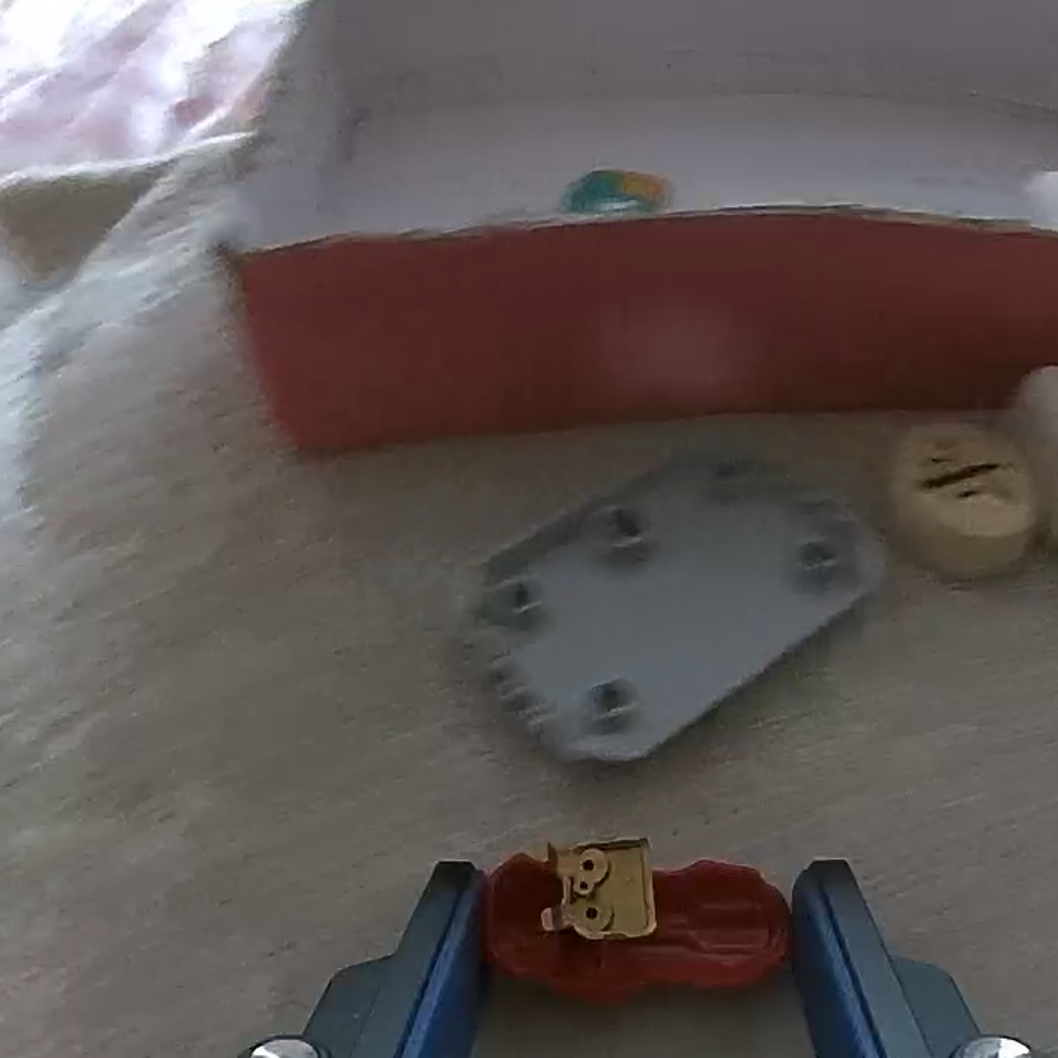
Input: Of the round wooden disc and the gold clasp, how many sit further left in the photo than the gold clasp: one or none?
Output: none
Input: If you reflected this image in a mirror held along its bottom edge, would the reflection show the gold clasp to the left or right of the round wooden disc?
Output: left
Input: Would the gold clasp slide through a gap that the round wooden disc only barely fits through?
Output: yes
